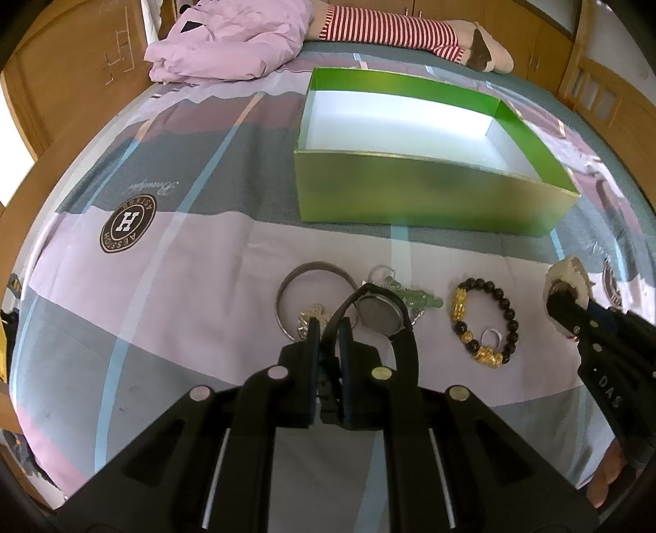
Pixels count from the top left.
The distance from the camera to the spot at pixel column 415, row 51 exceeds that to the spot at pixel column 436, row 208 by 0.465 m.
The spot at pixel column 325, row 433 sits 0.128 m from the camera.
In this photo, of the spot at pixel column 453, row 322 and the spot at pixel column 274, row 222, the more distant one is the spot at pixel column 274, row 222.
Out of the spot at pixel column 325, row 71 and the spot at pixel column 217, row 280, closest to the camera is the spot at pixel column 217, row 280.
The vector from the spot at pixel column 325, row 433 to the spot at pixel column 415, row 51 has a length of 1.078 m.
From the spot at pixel column 325, row 71 to the spot at pixel column 274, row 222 it is 0.215 m.
